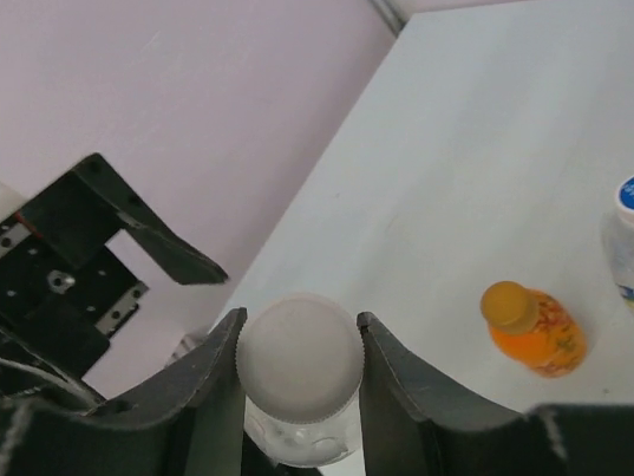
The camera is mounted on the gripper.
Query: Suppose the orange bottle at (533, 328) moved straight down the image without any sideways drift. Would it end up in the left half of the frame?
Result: No
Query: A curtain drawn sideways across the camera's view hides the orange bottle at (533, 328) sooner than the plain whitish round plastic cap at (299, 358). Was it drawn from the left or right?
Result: Right
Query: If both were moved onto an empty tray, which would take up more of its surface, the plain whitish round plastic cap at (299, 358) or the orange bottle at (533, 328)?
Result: The orange bottle
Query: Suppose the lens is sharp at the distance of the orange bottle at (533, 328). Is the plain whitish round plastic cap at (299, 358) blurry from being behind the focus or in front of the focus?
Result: In front of the focus
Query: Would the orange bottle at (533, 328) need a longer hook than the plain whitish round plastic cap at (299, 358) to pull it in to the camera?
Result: Yes
